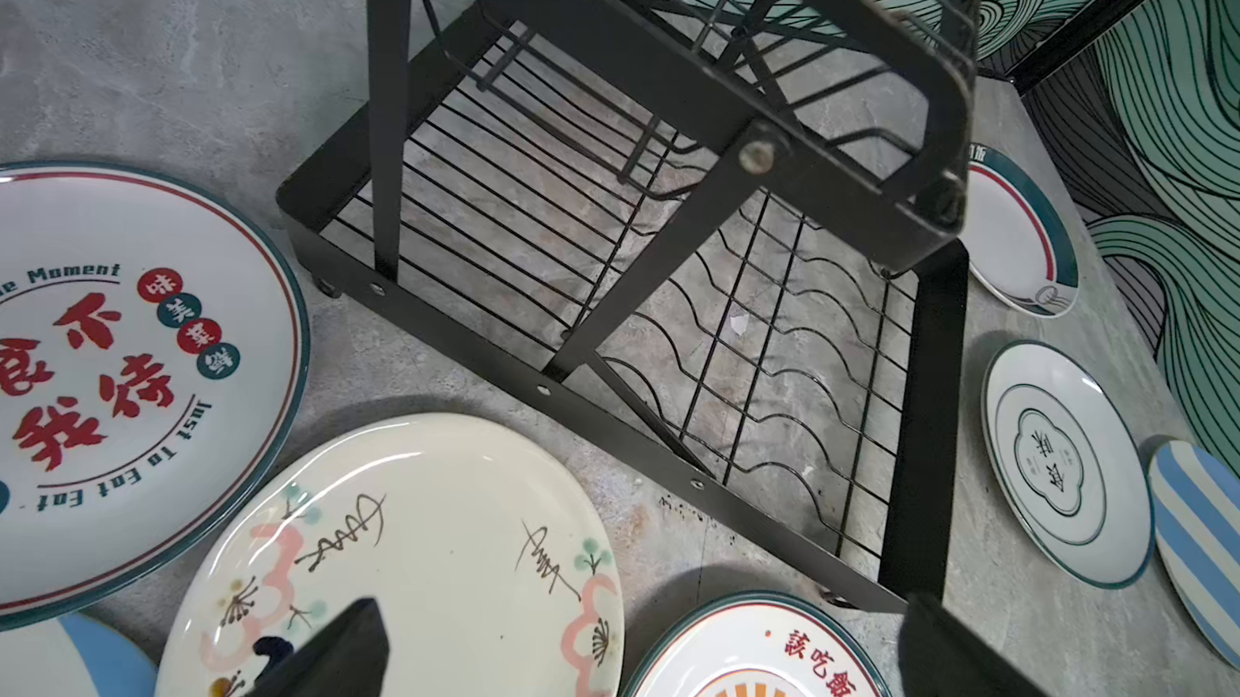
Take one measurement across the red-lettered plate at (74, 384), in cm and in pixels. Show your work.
Actual span ≈ 19.4 cm
Edges: (101, 164), (101, 597)
Apparent span = 597 − 164 = 433 px
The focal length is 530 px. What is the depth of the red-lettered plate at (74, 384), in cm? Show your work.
Depth = focal length × actual span ÷ apparent span = 530 × 19.4 ÷ 433 = 23.7 cm
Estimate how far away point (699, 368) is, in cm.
37.9
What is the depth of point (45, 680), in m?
0.215
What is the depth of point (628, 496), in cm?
33.3
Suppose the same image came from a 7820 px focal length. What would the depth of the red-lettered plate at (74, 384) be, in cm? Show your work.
Depth = focal length × actual span ÷ apparent span = 7820 × 19.4 ÷ 433 = 350.4 cm
